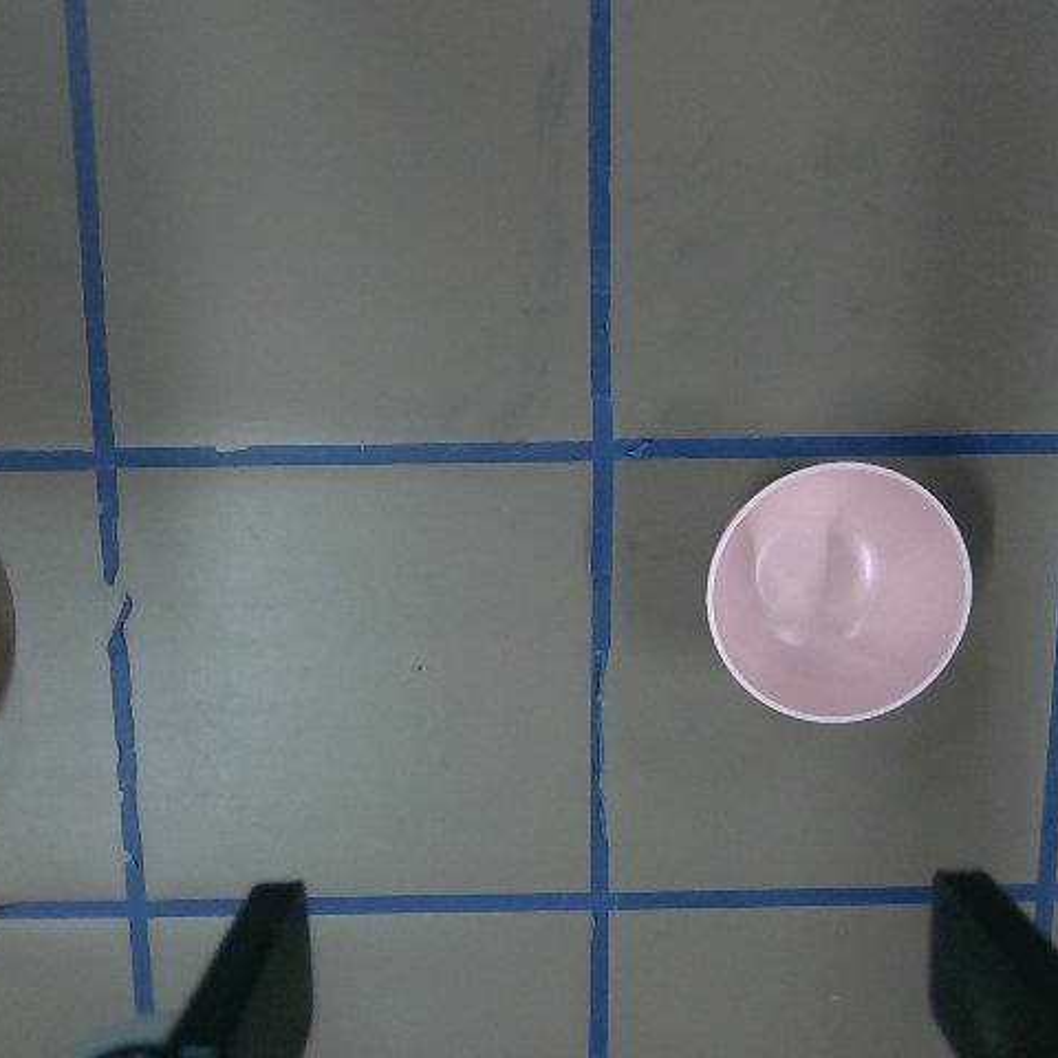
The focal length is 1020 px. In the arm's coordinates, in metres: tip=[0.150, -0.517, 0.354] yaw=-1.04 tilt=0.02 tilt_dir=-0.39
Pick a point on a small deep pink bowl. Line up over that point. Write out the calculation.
Small deep pink bowl: pixel (838, 594)
Where the gripper would land: (555, 582)
Offset right in the image ≈ 0.142 m
Offset up in the image ≈ -0.009 m
Image right, in the arm's axes = (cos(yaw), sin(yaw)) = (cos(-1.04), sin(-1.04)) = (0.506, -0.862)
Image up, in the arm's axes = (-sin(yaw), cos(yaw)) = (0.862, 0.506)
Move = offset right × image right + offset up × image up = 0.142 × (0.506, -0.862) + (-0.009) × (0.862, 0.506) = (0.064, -0.127) m
Target = tip + move = (0.150, -0.517) + (0.064, -0.127) = (0.214, -0.644) m
Distance to move = √(0.064² + (-0.127)²) = 0.142 m
Lined up to begin with (within 0.02 m)? 0.142 ≥ 0.02, so no
